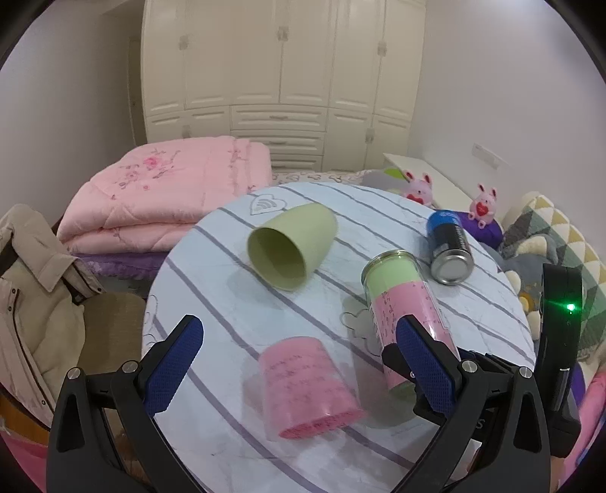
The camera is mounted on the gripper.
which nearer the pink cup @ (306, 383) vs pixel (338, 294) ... the pink cup @ (306, 383)
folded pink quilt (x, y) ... (158, 197)
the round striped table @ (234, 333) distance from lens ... 21.2 centimeters
